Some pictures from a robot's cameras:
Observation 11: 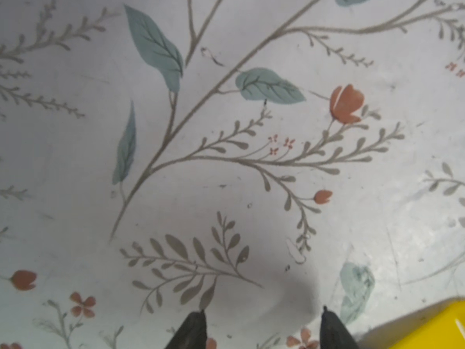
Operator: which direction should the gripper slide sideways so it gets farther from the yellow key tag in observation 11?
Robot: left
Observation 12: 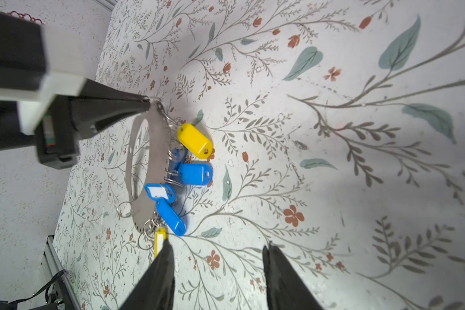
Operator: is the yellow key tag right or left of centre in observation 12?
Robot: left
